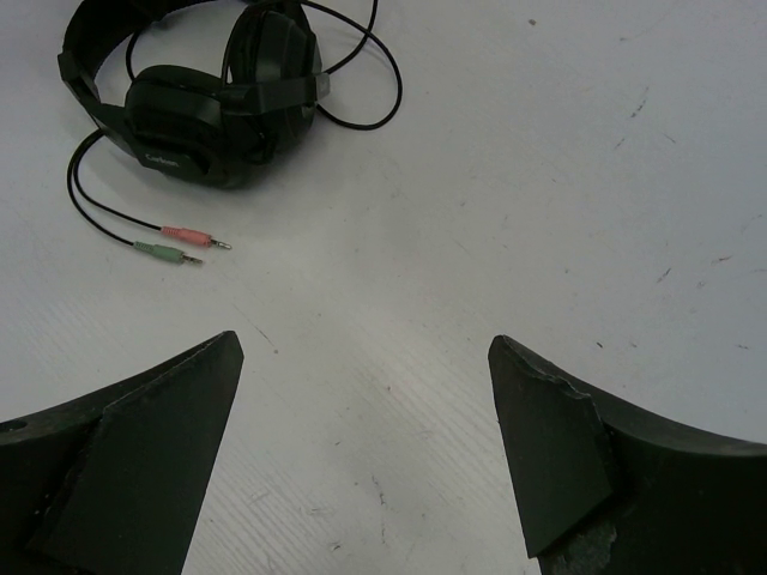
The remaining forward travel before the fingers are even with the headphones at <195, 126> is 16.4 cm.
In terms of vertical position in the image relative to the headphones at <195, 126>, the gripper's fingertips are further down.
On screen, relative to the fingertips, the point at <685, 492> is lower.
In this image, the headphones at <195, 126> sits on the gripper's left.
